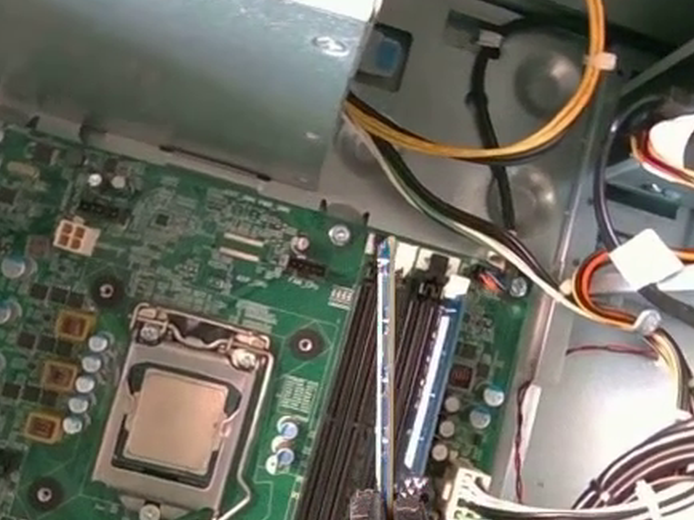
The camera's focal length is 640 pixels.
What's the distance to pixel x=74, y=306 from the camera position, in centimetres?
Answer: 22.8 cm, roughly.
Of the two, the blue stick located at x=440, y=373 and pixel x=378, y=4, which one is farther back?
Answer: The blue stick located at x=440, y=373 lies farther out.
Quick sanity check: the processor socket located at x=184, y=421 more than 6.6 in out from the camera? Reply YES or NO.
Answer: YES.
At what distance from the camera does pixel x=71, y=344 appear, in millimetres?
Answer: It's about 227 mm away.
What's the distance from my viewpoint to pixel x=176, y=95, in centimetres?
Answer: The depth is 17.3 cm.
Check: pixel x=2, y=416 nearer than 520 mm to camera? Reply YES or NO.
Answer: YES.
